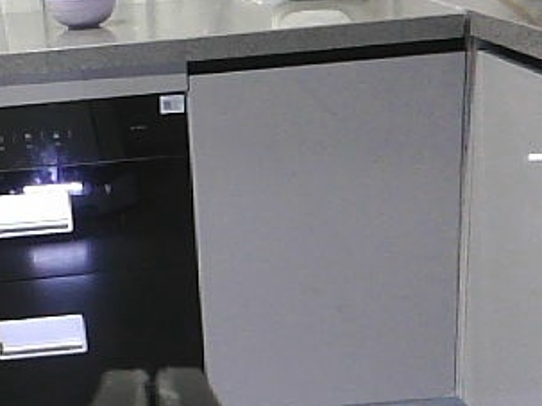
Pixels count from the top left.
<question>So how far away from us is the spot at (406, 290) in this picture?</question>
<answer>The camera is 163.9 centimetres from the spot at (406, 290).</answer>
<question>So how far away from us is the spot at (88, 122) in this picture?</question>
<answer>The camera is 145.1 centimetres from the spot at (88, 122).</answer>
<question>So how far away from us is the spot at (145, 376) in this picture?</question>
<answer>The camera is 11.1 centimetres from the spot at (145, 376).</answer>
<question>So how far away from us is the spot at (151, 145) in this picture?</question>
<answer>The camera is 148.0 centimetres from the spot at (151, 145).</answer>
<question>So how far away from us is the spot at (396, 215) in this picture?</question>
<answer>The camera is 158.4 centimetres from the spot at (396, 215).</answer>
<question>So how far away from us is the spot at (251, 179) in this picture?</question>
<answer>The camera is 152.0 centimetres from the spot at (251, 179).</answer>
